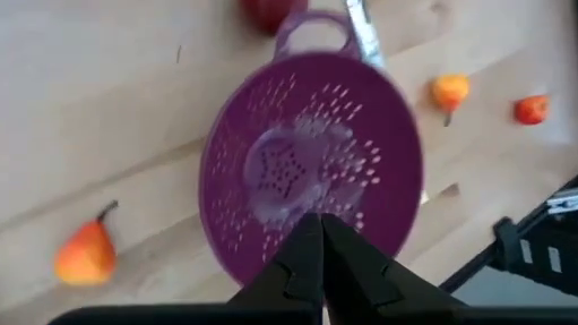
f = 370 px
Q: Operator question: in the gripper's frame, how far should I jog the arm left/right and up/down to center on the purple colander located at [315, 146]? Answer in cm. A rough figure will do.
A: right by 1cm and down by 2cm
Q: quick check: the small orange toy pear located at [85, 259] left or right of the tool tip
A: left
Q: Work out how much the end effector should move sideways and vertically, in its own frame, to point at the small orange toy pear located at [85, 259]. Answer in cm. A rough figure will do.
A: left by 12cm and down by 6cm
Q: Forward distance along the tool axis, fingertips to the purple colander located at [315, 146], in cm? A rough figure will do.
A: about 15cm
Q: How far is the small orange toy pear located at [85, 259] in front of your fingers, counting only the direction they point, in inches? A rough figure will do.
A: about 3in
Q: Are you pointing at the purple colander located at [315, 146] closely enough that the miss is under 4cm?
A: yep
